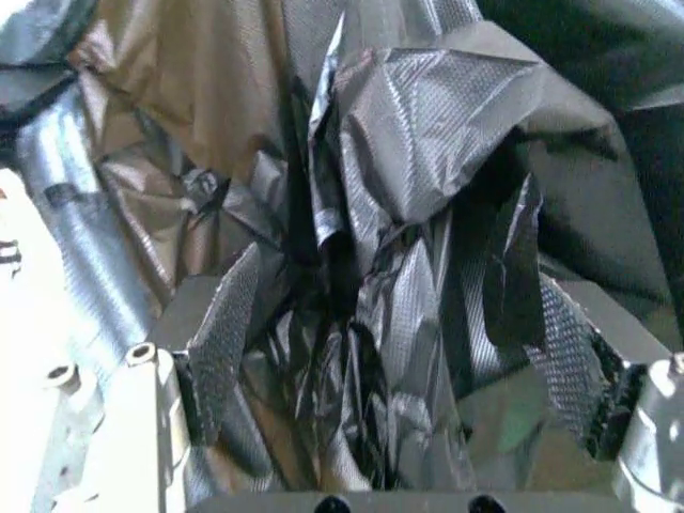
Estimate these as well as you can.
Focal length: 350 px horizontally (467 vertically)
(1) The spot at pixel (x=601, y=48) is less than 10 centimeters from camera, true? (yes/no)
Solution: No
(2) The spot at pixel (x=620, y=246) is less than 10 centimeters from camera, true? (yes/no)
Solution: No
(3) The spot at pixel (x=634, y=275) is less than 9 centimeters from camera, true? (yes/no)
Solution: No
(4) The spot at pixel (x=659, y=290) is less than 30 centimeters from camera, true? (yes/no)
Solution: Yes
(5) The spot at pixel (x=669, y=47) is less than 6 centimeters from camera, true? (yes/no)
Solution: No
